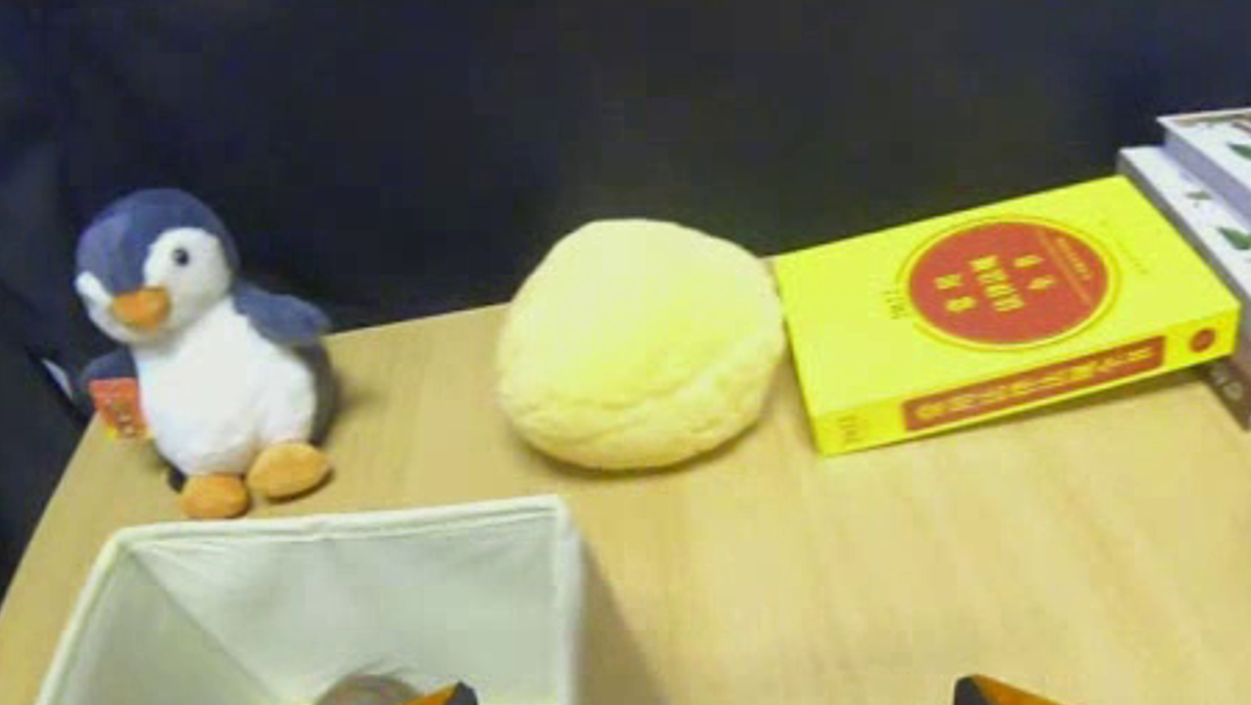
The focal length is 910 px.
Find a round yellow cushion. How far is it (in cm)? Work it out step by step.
Pixel: (639, 345)
Edges: (495, 346), (789, 346)
Span in the image = 789 - 495 = 294 px
Physical span ≈ 16.1 cm
Depth = focal length * physical span / span in the image = 910 * 16.1 / 294 = 49.8 cm
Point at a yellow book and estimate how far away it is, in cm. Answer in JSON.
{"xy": [999, 317], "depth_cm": 52.2}
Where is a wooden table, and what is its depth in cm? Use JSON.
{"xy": [966, 550], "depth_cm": 44.5}
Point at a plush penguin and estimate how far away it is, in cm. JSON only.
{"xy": [201, 351], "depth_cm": 47.9}
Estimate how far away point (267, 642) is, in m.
0.328
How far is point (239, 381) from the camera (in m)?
0.491
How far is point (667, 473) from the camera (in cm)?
51.6
